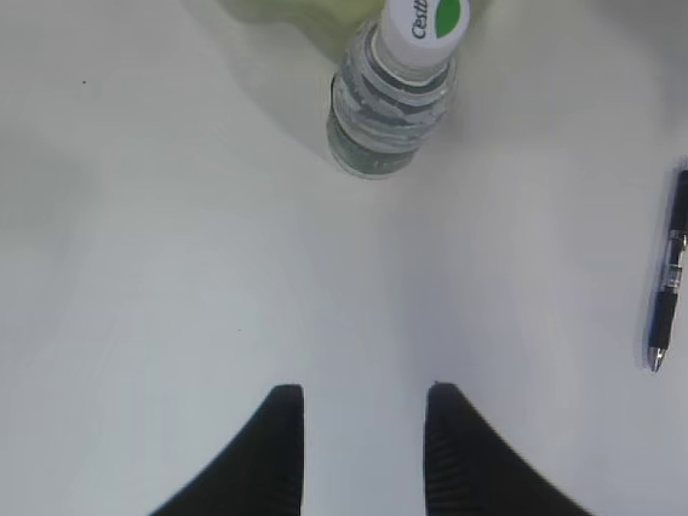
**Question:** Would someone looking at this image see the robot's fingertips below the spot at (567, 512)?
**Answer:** no

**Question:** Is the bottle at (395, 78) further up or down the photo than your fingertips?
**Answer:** up

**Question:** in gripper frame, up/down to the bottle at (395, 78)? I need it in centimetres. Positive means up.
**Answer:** 6.1

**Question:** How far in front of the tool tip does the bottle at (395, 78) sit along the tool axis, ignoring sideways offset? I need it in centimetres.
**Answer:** 16.6

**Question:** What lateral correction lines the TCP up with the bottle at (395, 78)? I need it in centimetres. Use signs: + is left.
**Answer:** -1.4

